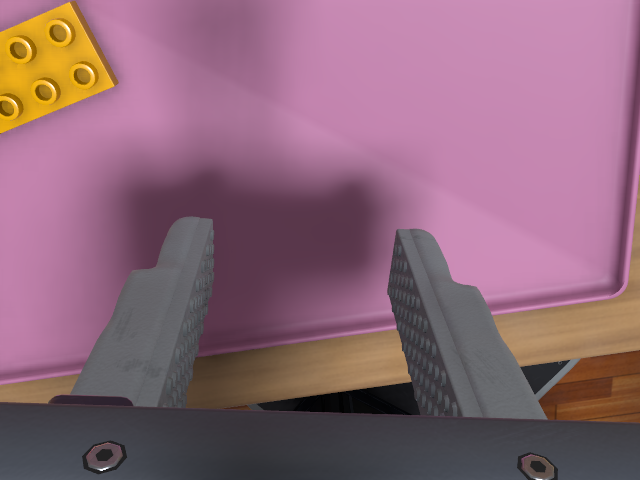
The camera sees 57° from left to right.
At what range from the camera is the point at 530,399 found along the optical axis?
0.101 m

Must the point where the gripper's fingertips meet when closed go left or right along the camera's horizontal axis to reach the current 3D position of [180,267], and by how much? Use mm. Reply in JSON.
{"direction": "left", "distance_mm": 26}

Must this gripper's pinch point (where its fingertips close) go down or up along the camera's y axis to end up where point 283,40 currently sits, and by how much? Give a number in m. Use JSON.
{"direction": "up", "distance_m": 0.079}

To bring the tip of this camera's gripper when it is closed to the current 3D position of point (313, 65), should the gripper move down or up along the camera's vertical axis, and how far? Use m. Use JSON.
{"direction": "up", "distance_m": 0.071}

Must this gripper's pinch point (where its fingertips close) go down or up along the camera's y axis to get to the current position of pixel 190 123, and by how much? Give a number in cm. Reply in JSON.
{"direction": "up", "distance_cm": 5.0}

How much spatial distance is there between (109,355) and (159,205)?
156 mm

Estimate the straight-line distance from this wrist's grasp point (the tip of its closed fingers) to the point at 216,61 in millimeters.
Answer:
101

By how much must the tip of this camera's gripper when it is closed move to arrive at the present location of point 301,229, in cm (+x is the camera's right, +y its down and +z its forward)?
(-0.3, -0.9, 9.5)

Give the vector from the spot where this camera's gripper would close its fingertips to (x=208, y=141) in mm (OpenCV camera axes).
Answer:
(-40, -44, 76)

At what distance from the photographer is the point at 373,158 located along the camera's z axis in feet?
0.805

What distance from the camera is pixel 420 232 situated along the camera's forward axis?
6.20 inches

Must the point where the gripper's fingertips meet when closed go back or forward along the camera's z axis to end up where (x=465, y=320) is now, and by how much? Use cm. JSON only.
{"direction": "back", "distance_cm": 4.3}

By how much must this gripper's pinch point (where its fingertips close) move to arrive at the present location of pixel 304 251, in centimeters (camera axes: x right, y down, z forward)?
(-0.2, 0.1, 10.0)

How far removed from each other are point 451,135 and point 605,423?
0.177m

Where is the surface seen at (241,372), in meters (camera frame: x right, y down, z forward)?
(-0.039, 0.066, 0.297)

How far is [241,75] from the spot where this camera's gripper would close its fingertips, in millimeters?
97

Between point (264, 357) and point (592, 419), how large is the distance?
1.265m

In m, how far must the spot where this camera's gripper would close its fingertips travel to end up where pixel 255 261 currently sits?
0.104

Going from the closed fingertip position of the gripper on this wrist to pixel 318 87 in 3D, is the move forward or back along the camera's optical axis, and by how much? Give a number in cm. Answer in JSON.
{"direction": "forward", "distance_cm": 6.8}

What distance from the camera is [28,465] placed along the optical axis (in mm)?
66
